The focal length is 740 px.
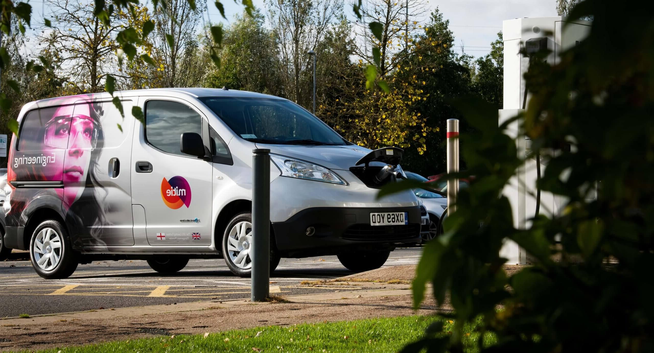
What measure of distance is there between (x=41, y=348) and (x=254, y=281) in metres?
2.23

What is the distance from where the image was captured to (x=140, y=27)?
2484 mm

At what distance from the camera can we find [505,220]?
0.83 m

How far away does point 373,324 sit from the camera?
4.89 m

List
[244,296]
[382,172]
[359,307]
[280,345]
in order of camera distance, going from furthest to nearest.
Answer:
[382,172], [244,296], [359,307], [280,345]

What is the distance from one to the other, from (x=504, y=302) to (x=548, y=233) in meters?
0.10

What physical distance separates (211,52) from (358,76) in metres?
31.4

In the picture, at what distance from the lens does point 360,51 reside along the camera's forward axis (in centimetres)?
3075

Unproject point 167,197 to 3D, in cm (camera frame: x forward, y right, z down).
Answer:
(846, -182, 23)

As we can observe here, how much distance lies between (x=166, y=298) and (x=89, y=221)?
263cm

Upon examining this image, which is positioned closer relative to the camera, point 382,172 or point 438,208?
point 382,172

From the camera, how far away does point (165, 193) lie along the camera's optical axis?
8.48m

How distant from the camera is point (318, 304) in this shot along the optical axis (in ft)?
19.7

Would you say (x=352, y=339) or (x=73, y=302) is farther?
(x=73, y=302)

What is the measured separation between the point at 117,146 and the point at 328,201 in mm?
2828

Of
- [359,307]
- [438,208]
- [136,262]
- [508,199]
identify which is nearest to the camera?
[508,199]

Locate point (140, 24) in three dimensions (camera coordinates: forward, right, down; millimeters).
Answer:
(2633, -661, -540)

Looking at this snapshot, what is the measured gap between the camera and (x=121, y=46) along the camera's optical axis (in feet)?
8.12

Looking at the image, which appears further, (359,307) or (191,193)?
(191,193)

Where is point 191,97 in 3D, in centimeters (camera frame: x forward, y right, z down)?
(861, -158, -92)

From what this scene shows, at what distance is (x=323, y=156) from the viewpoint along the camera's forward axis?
798cm

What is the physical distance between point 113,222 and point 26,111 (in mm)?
2306

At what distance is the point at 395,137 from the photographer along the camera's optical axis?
3122 cm
